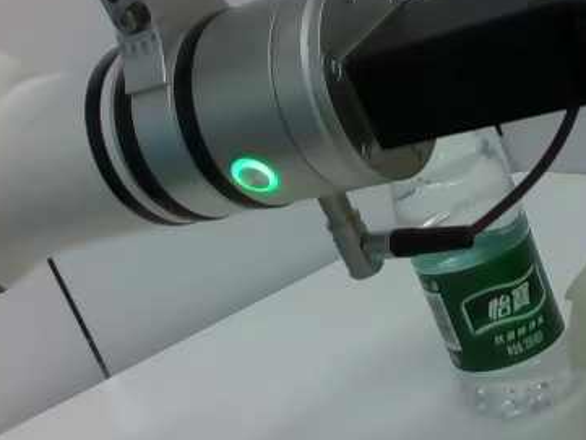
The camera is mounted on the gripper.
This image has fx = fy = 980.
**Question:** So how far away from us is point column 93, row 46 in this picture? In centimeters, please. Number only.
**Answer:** 79.8

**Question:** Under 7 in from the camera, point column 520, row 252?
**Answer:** no

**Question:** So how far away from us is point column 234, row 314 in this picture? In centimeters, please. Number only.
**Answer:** 86.6

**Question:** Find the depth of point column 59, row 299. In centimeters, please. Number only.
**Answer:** 82.0

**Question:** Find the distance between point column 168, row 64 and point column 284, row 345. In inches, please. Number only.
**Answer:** 17.2

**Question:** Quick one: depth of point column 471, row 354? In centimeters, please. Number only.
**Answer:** 46.4

